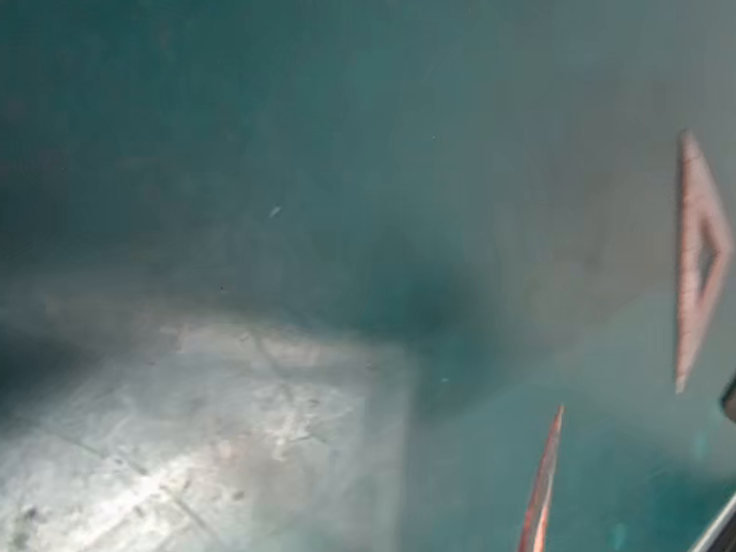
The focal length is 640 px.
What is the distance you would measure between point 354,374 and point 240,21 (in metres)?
0.080

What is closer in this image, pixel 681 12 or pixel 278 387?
pixel 278 387

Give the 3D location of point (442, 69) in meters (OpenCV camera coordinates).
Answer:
(0.022, -0.053, 0.176)

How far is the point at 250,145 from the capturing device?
146 mm

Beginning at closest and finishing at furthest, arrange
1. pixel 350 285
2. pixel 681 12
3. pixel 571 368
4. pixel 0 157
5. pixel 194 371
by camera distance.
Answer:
1. pixel 0 157
2. pixel 194 371
3. pixel 350 285
4. pixel 571 368
5. pixel 681 12

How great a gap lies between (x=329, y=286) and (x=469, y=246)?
1.91 inches

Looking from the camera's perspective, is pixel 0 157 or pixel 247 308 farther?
pixel 247 308

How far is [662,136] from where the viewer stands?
25.3 cm

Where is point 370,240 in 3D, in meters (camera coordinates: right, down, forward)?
(0.002, -0.008, 0.167)

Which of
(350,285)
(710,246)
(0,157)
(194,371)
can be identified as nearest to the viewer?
(0,157)

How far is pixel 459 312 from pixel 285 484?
0.217ft

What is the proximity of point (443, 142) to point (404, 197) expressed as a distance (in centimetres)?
2.0

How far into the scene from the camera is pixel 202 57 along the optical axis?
13.8 cm

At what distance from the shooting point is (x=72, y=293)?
129 mm

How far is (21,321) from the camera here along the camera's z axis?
0.125 meters

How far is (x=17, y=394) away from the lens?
0.125m

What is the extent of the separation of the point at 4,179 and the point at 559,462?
0.187 metres

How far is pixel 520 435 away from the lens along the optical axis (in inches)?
8.34

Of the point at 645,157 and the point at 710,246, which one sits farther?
the point at 710,246

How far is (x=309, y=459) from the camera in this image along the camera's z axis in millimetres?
162

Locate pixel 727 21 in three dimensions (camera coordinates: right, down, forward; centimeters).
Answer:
(17.4, -11.7, 28.1)

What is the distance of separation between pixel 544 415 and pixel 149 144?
0.151 meters

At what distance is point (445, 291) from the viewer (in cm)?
18.4
